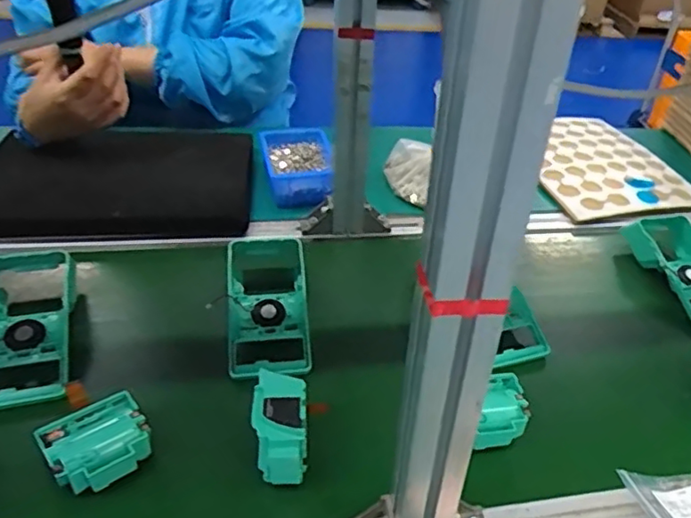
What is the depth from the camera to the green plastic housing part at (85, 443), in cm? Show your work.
Opposite edges: (48, 469), (147, 422)
True size parallel to the image plane ≈ 9.2 cm
Size in the image = √((147 − 48)² + (469 − 422)²) = 110 px
Focal length ≈ 610 px
Depth = focal length × true size ÷ size in the image = 610 × 9.2 ÷ 110 = 51.0 cm
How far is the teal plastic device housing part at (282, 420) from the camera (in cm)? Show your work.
Opposite edges: (278, 373), (278, 486)
True size parallel to the image plane ≈ 9.6 cm
Size in the image = 486 − 373 = 113 px
Depth = focal length × true size ÷ size in the image = 610 × 9.6 ÷ 113 = 51.8 cm
